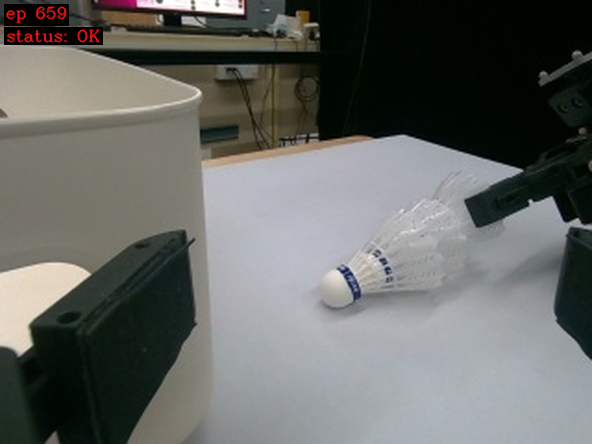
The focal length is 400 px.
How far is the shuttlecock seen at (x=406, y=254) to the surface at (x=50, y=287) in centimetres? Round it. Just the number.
24

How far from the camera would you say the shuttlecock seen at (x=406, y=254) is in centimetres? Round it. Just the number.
27

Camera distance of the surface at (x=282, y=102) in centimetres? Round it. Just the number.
178

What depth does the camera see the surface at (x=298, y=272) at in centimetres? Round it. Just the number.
31

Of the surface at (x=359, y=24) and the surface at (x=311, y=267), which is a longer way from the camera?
surface at (x=359, y=24)

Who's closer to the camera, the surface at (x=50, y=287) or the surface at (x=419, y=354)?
surface at (x=419, y=354)

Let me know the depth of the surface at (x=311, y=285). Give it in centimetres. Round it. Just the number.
30

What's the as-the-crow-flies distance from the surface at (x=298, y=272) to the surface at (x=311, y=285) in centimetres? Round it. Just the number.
2

